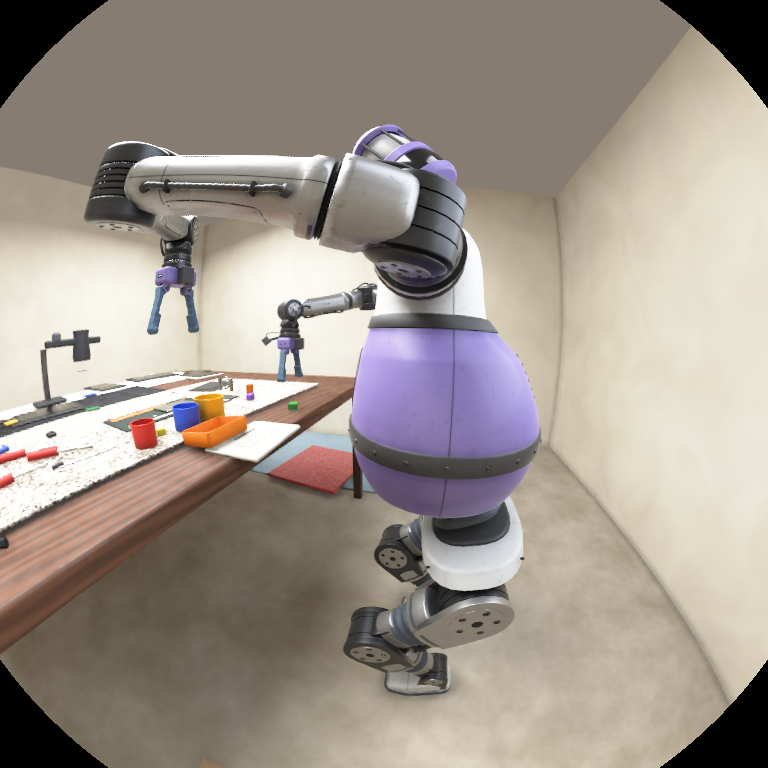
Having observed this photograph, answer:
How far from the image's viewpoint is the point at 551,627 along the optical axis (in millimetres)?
641

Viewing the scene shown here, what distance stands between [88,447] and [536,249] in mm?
3043

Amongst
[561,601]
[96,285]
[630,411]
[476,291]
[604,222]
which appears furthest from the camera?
[96,285]

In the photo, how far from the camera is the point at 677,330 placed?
0.796 metres

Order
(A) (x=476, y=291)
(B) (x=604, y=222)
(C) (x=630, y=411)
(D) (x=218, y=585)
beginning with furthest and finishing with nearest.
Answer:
(B) (x=604, y=222), (C) (x=630, y=411), (D) (x=218, y=585), (A) (x=476, y=291)

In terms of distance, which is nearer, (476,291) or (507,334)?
(476,291)

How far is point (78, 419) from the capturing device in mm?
537

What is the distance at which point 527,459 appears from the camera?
1.212 feet

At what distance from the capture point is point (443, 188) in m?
0.209

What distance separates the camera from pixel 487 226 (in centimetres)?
220.2

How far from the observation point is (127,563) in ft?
2.453

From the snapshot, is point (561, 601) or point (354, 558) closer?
point (561, 601)

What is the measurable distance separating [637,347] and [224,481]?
6.206 feet

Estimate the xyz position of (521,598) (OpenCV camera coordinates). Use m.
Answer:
(0.552, 0.861, 0.822)

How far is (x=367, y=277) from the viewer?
249.0 centimetres

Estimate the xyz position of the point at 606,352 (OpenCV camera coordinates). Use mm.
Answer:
(1483, -210, 1488)

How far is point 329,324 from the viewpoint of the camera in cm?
263.0

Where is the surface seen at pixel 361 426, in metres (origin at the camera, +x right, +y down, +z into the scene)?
(-0.034, 0.064, 0.427)

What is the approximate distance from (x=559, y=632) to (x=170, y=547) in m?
1.727

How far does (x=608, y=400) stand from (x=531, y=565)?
45.60 inches

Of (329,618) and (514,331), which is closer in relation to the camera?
(329,618)

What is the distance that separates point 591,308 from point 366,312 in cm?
191.1

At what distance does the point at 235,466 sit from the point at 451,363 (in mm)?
453
